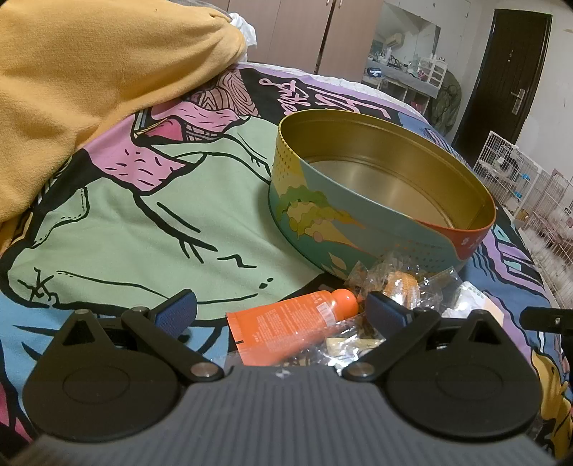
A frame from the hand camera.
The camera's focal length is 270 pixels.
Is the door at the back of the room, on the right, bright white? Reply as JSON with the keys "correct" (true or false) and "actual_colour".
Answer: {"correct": false, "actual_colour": "dark brown"}
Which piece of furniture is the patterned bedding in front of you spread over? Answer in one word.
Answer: Bed
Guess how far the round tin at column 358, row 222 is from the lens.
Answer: 19.5 cm
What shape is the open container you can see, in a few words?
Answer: Round, with low upright sides
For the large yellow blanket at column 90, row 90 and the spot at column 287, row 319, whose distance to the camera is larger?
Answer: the large yellow blanket
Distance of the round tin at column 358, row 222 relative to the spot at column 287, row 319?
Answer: 8.8 cm
